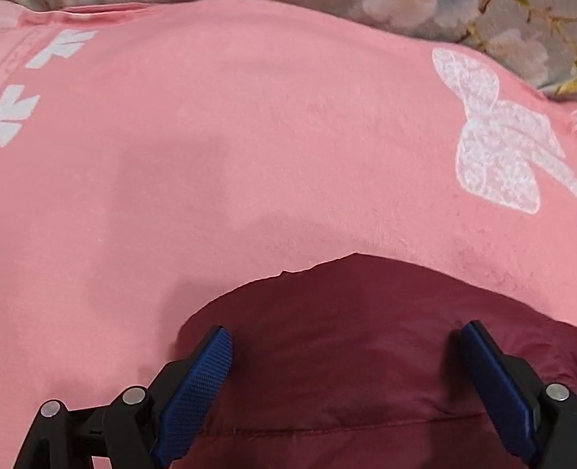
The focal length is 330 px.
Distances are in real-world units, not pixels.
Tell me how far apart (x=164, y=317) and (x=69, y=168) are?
17.0cm

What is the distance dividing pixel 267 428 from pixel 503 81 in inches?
20.21

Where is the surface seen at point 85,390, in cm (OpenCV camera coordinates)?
(-12.9, 9.3, 15.9)

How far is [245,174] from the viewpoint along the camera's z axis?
0.828 ft

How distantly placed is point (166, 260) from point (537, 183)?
359 millimetres

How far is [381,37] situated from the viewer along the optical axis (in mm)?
381

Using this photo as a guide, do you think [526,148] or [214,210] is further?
[526,148]

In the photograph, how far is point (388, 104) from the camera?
0.303 m

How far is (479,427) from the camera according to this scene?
0.293ft

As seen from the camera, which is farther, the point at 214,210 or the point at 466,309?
the point at 214,210

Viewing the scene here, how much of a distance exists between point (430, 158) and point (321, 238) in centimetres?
13.8

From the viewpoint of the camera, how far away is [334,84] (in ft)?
1.004

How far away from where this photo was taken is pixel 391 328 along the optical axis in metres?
0.109

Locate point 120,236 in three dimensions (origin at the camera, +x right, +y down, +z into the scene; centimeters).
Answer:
(-12.2, 0.2, 21.8)

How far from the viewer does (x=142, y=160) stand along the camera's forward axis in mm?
253

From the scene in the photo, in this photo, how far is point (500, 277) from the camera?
8.64 inches

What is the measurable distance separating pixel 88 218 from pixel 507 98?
0.511 metres

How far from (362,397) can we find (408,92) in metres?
0.326

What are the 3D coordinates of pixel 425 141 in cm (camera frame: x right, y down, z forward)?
(12.8, -9.0, 28.8)

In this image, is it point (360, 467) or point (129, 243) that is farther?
point (129, 243)

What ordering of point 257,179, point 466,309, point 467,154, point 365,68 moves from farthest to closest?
point 365,68 → point 467,154 → point 257,179 → point 466,309

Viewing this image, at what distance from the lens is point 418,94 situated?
1.070 ft

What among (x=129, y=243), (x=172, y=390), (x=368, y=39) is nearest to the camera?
(x=172, y=390)
